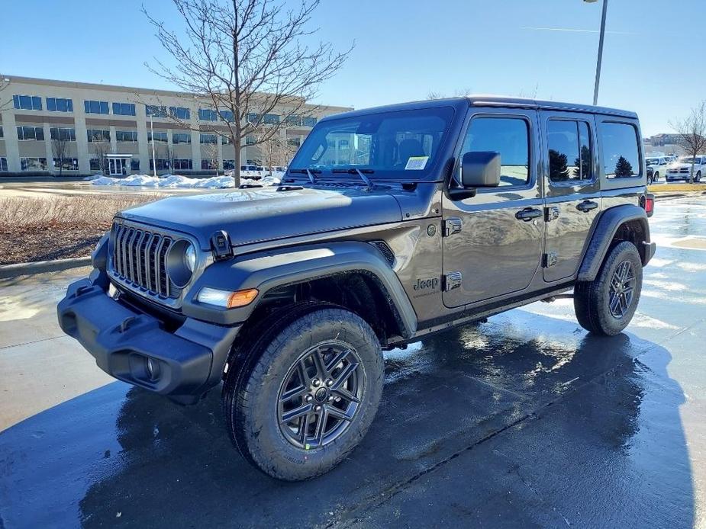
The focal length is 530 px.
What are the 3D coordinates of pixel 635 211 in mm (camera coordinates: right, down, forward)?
(2606, -489, 4867)

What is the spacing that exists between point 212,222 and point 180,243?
0.23 m

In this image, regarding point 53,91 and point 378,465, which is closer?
point 378,465

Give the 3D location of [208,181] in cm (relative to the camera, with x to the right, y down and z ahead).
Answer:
(-1157, -670, 4231)

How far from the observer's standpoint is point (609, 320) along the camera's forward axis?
4.91 metres

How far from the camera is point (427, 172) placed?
328cm

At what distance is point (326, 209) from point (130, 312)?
1.20m

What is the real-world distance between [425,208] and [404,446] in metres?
1.42

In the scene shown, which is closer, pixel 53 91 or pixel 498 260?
pixel 498 260

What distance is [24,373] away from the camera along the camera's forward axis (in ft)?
13.6

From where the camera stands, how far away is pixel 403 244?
10.0 feet

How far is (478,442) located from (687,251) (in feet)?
27.9

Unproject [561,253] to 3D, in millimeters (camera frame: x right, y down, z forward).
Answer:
(1663, -88, 4211)

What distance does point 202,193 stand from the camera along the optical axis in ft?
11.9

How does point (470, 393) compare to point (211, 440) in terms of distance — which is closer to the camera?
point (211, 440)

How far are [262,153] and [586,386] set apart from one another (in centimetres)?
4389

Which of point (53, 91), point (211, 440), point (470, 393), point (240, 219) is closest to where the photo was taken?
point (240, 219)

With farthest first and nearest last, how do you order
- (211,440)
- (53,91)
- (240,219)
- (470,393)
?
1. (53,91)
2. (470,393)
3. (211,440)
4. (240,219)

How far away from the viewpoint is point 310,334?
2.60m

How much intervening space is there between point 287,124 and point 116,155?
5975cm

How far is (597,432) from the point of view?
329cm

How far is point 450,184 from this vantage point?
10.7ft

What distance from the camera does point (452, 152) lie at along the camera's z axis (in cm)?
329
